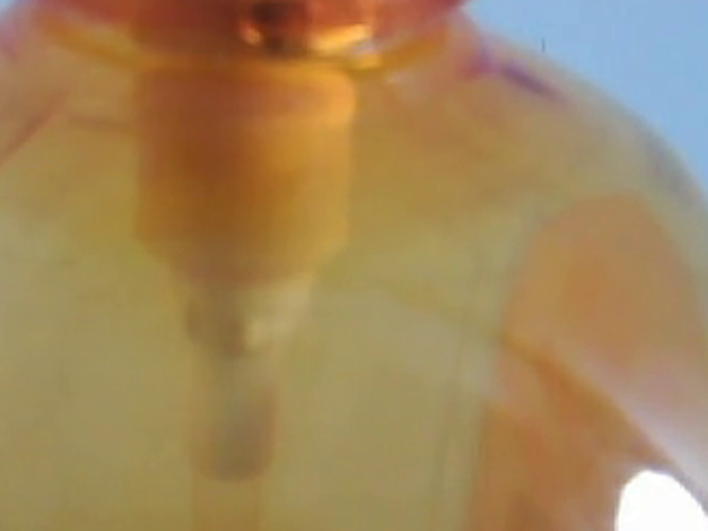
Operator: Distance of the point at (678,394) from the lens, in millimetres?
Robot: Somewhere near 409 millimetres.
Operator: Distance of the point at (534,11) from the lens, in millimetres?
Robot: Somewhere near 462 millimetres.
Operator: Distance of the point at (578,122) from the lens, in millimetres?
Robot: Somewhere near 473 millimetres.
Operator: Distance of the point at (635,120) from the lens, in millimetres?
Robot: Somewhere near 480 millimetres.
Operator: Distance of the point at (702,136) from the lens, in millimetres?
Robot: Somewhere near 483 millimetres.
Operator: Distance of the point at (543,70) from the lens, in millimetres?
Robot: Somewhere near 474 millimetres.
